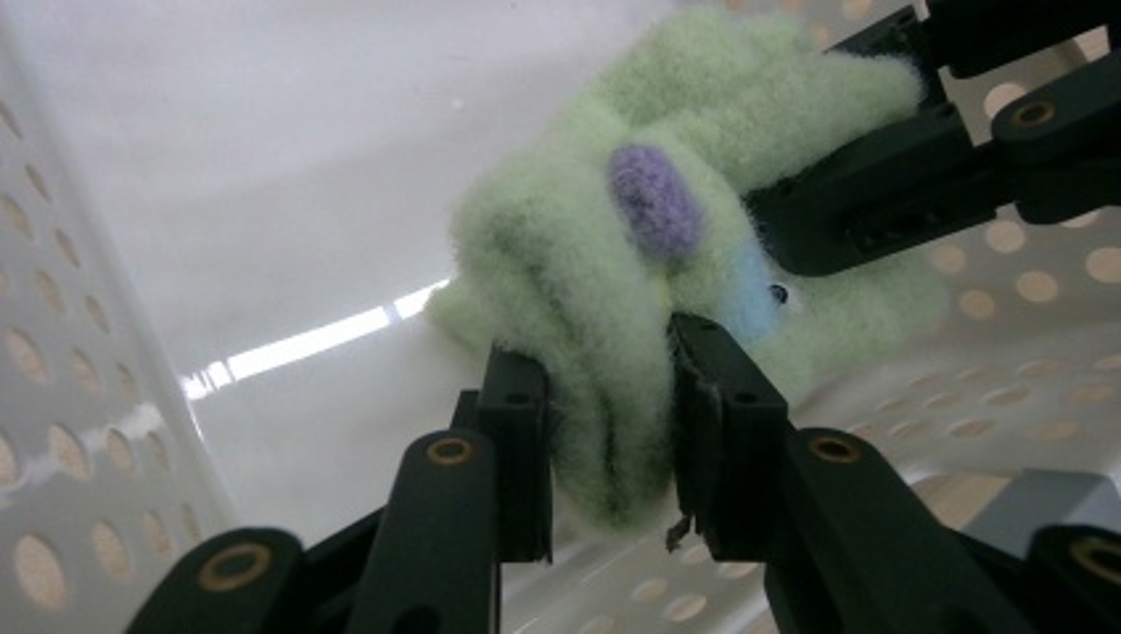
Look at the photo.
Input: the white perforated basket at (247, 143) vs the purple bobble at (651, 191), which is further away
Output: white perforated basket
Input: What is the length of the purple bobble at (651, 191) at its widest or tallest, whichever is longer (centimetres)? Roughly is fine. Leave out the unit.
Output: 2
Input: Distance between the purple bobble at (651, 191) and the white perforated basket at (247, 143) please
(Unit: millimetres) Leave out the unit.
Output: 120
